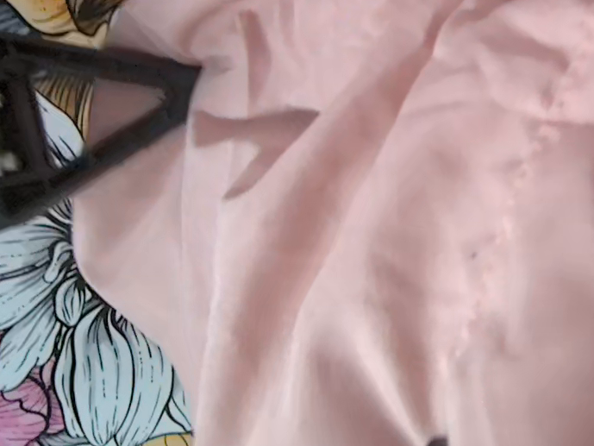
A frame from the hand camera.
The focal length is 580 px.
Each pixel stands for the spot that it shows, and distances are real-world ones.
how far away is the spot at pixel (x=173, y=239) from the spot at pixel (x=114, y=264) about 1.1 inches
Is it the spot at pixel (x=208, y=417) or the spot at pixel (x=114, y=264) that's farther from the camera? the spot at pixel (x=114, y=264)
How far is the spot at pixel (x=70, y=438) from me, looking through this camera? about 22.1 inches
Determine whether the spot at pixel (x=369, y=67) is positioned at a distance of less than 10 inches from the camera. yes
Estimate the distance from the camera to the spot at pixel (x=173, y=239). about 9.9 inches
Say the depth of the spot at pixel (x=188, y=19). about 9.3 inches
